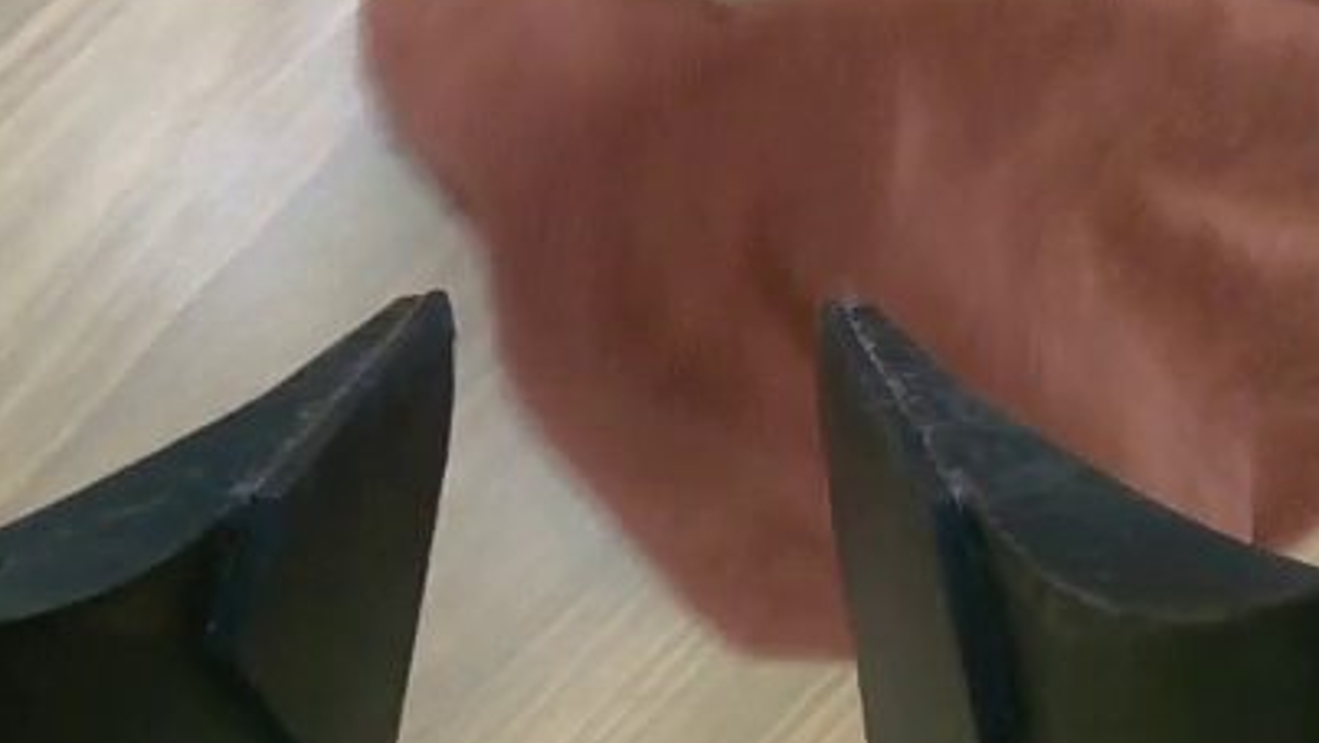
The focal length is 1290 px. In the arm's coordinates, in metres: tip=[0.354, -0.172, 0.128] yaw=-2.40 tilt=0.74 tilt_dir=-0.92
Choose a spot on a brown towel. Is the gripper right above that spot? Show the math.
Brown towel: pixel (1238, 198)
Spot straight below the gripper: (610, 178)
Gap right in the image ≈ 0.131 m
Gap up in the image ≈ -0.007 m
Image right, in the arm's axes = (cos(yaw), sin(yaw)) = (cos(-2.40), sin(-2.40)) = (-0.737, -0.675)
Image up, in the arm's axes = (-sin(yaw), cos(yaw)) = (0.675, -0.737)
Move = gap right × image right + gap up × image up = 0.131 × (-0.737, -0.675) + (-0.007) × (0.675, -0.737) = (-0.101, -0.083) m
New position = tip + move = (0.354, -0.172) + (-0.101, -0.083) = (0.253, -0.255) m
Distance to move = √((-0.101)² + (-0.083)²) = 0.131 m
Lined up (within 0.02 m)? 0.131 ≥ 0.02, so no
